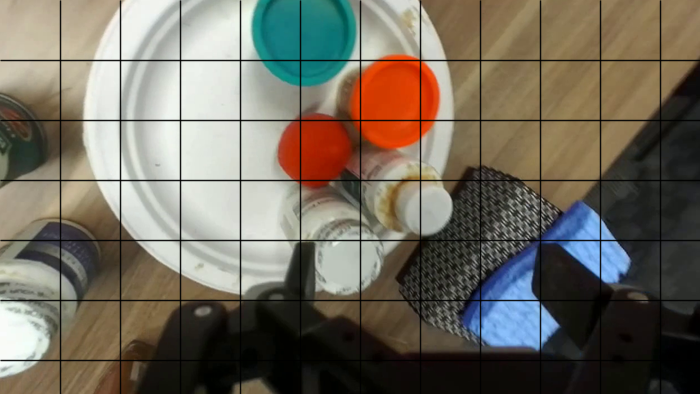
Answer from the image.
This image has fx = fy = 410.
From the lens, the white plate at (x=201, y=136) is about ten inches away.
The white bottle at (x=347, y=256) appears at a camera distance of eight inches.
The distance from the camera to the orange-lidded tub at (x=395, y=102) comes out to nine inches.
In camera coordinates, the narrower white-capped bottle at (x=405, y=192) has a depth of eight inches.
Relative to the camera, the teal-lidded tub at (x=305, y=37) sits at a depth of eight inches.
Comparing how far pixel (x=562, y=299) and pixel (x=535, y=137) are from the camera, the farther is pixel (x=535, y=137).
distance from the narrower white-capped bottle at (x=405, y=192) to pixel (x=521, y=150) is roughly seven inches
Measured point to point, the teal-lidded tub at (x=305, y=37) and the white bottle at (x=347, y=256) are four inches apart.
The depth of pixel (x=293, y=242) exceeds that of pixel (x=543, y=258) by three inches.
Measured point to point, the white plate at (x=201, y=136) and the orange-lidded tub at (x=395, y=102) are five inches apart.
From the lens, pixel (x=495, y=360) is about four inches away.
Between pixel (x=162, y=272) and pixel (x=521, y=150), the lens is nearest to pixel (x=162, y=272).
